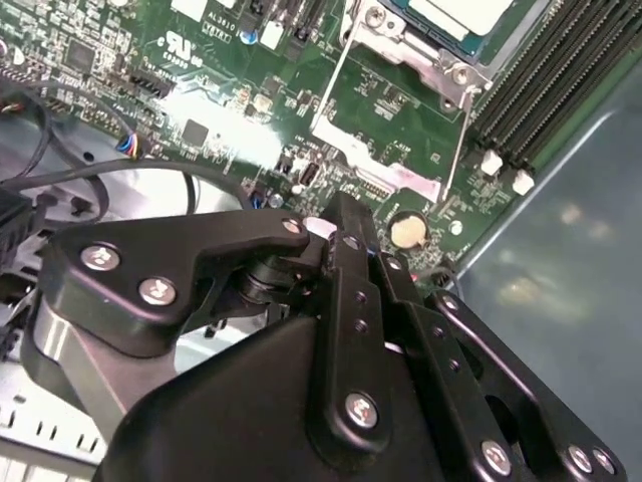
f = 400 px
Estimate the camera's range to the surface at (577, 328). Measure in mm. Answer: 185 mm.
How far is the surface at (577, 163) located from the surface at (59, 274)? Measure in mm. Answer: 214 mm.
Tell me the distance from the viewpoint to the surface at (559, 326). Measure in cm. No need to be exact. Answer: 19 cm.
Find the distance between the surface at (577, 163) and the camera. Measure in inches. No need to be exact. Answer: 7 in.
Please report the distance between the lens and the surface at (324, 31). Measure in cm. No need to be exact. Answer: 18 cm.
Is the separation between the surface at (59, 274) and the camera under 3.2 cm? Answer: Nope.
